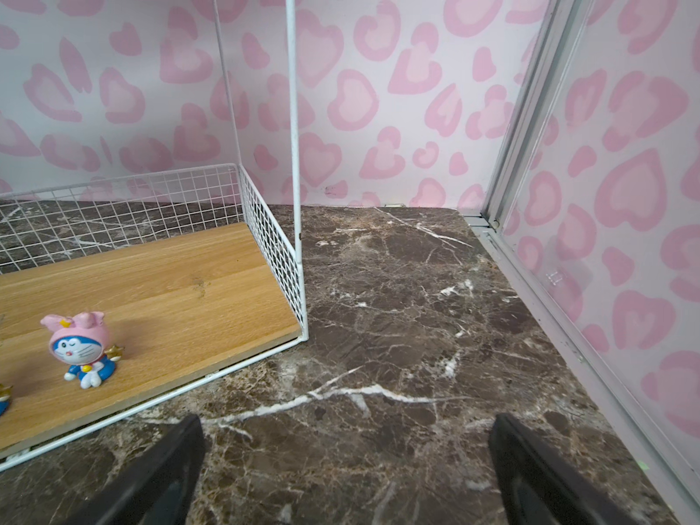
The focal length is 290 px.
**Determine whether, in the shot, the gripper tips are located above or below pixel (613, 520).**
above

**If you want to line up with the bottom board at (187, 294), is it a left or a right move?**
left

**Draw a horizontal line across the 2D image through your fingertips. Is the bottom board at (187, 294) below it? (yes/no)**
no

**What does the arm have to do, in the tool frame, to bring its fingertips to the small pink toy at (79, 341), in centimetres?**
left: 16.8 cm, then down: 3.5 cm, then forward: 8.0 cm

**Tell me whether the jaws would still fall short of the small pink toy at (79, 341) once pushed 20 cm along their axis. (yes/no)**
no

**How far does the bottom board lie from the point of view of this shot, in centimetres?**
27.4 cm

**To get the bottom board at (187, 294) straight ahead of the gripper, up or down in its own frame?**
down

